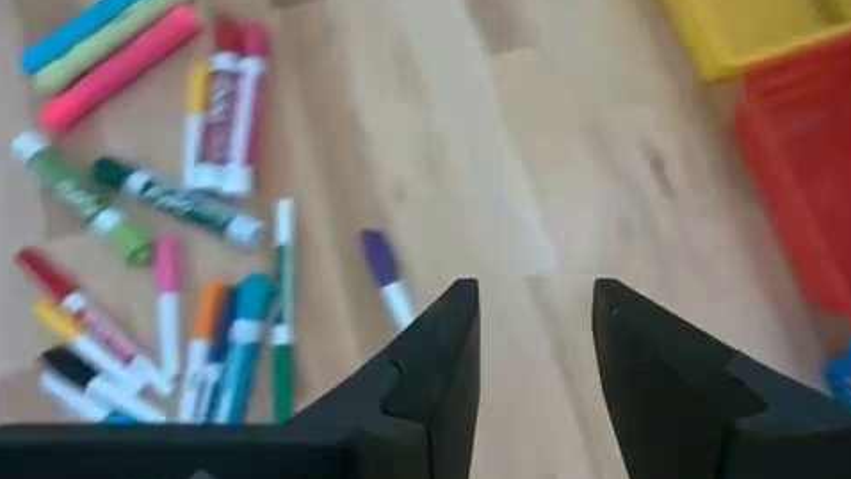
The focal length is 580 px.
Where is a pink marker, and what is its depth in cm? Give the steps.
Pixel: (109, 79)
Opposite edges: (42, 127), (197, 12)
Apparent span = sqrt((197 - 42)**2 + (127 - 12)**2) = 193 px
Actual span ~ 12.6 cm
Depth = focal length * actual span / apparent span = 580 * 12.6 / 193 = 37.9 cm
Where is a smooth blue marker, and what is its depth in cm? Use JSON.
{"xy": [45, 52], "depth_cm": 39.1}
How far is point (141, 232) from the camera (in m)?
0.364
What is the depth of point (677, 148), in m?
0.372
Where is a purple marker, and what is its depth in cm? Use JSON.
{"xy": [374, 241], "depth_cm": 35.6}
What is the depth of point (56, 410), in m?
0.346
